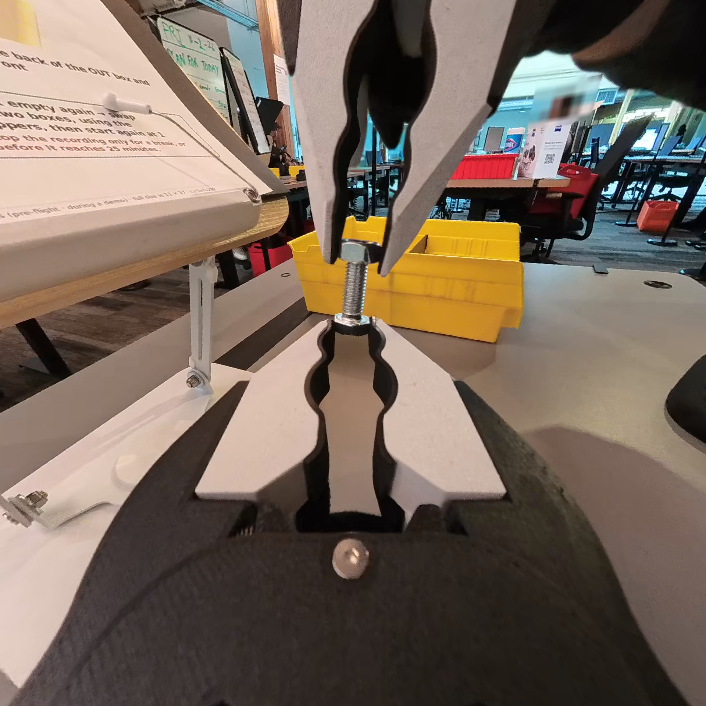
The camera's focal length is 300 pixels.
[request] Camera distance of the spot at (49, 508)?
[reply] 0.199 m
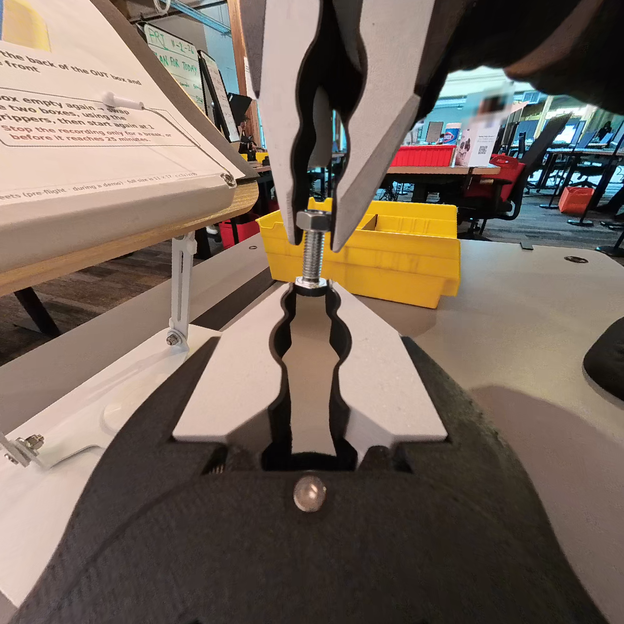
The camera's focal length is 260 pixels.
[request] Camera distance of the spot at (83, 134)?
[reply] 0.156 m
